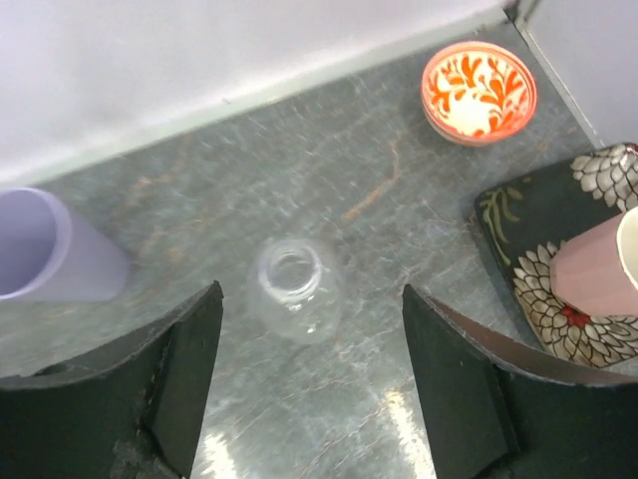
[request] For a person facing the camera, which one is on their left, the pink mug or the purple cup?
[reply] the pink mug
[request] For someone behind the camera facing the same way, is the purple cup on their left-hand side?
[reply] yes
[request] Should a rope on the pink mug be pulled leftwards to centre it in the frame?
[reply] yes
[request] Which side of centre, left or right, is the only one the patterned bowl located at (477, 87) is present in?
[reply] right
